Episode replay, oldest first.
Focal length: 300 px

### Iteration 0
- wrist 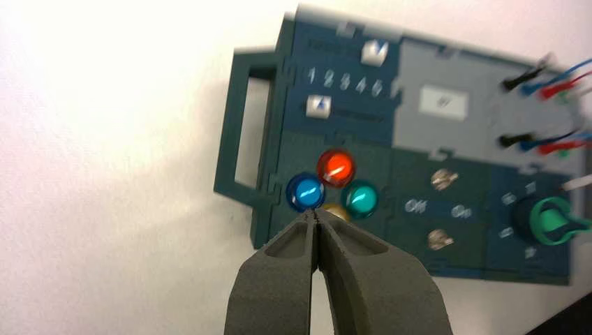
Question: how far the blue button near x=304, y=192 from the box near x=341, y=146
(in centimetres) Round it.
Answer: 5cm

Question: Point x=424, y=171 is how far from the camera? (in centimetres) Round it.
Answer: 27cm

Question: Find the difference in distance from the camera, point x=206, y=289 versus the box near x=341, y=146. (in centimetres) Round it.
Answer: 5cm


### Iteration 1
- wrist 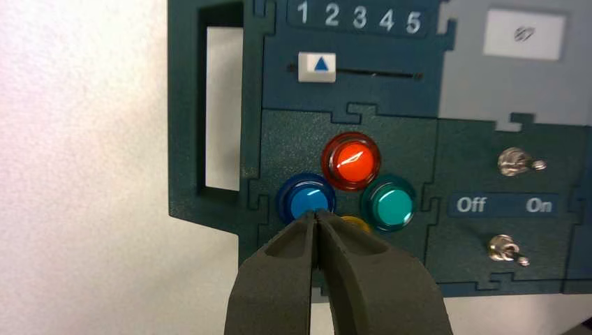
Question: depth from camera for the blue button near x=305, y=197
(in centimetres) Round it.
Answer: 16cm

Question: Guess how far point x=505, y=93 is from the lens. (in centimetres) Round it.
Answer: 18cm

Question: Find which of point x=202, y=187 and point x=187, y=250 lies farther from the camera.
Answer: point x=187, y=250

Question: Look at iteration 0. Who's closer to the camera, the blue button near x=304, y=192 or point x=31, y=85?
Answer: the blue button near x=304, y=192

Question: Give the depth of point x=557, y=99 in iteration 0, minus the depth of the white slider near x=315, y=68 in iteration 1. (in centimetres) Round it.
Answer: 16cm

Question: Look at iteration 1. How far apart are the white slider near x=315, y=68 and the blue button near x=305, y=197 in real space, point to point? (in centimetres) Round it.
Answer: 7cm

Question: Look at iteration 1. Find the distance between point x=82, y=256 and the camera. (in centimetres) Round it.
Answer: 24cm

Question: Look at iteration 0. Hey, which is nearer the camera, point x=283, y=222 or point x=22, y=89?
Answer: point x=283, y=222

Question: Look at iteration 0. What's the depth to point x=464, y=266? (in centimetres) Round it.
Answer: 27cm

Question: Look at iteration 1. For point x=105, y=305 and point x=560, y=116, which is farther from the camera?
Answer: point x=105, y=305

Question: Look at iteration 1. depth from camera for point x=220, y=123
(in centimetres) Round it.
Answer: 24cm

